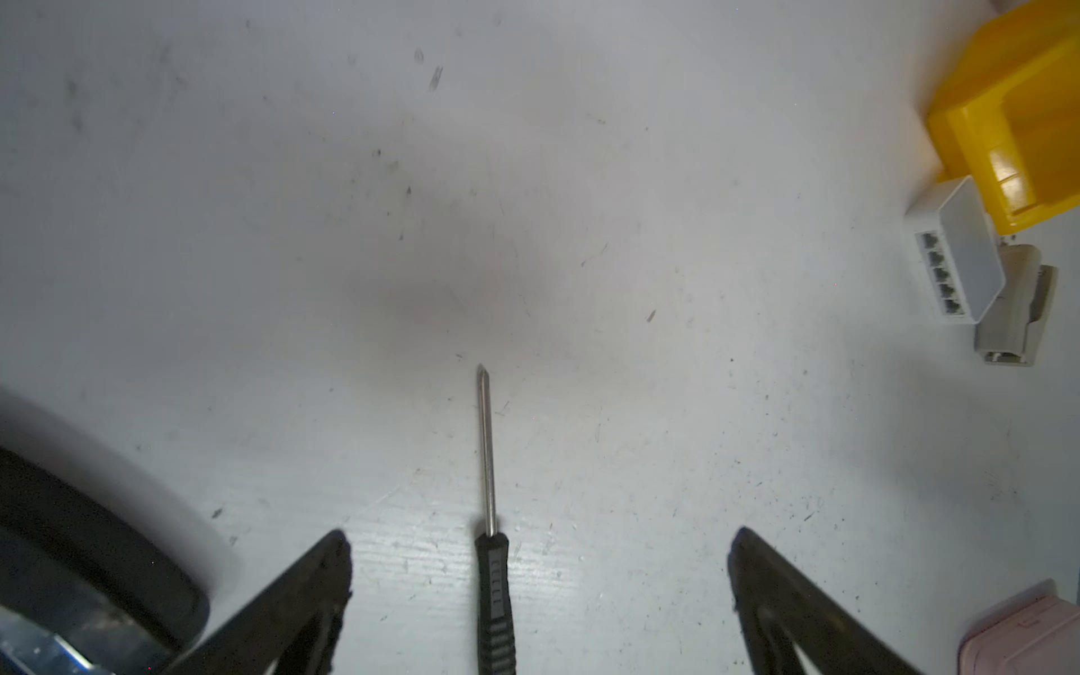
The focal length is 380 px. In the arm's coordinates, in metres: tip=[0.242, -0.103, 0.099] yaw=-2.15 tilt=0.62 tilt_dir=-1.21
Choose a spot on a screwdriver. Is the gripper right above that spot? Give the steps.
Screwdriver: pixel (493, 594)
Going straight down, the gripper lands at: (458, 450)
Error right in the picture ≈ 0.013 m
Error up in the picture ≈ -0.058 m
Picture right, in the arm's axes = (cos(yaw), sin(yaw)) = (cos(-2.15), sin(-2.15)) = (-0.547, -0.837)
Picture up, in the arm's axes = (-sin(yaw), cos(yaw)) = (0.837, -0.547)
Move = error right * picture right + error up * picture up = 0.013 * (-0.547, -0.837) + (-0.058) * (0.837, -0.547) = (-0.056, 0.021) m
New position = tip + move = (0.242, -0.103) + (-0.056, 0.021) = (0.186, -0.082) m
Length of the move = sqrt((-0.056)^2 + 0.021^2) = 0.060 m
Lined up (within 0.02 m)? 0.060 >= 0.02, so no
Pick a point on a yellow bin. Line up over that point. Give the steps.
Yellow bin: pixel (984, 94)
Going straight down, the gripper lands at: (458, 450)
Error right in the picture ≈ 0.384 m
Error up in the picture ≈ 0.218 m
Picture right, in the arm's axes = (cos(yaw), sin(yaw)) = (cos(-2.15), sin(-2.15)) = (-0.547, -0.837)
Picture up, in the arm's axes = (-sin(yaw), cos(yaw)) = (0.837, -0.547)
Move = error right * picture right + error up * picture up = 0.384 * (-0.547, -0.837) + 0.218 * (0.837, -0.547) = (-0.028, -0.441) m
New position = tip + move = (0.242, -0.103) + (-0.028, -0.441) = (0.214, -0.544) m
Length of the move = sqrt((-0.028)^2 + (-0.441)^2) = 0.442 m
Lined up before moving (within 0.02 m)? 0.442 >= 0.02, so no
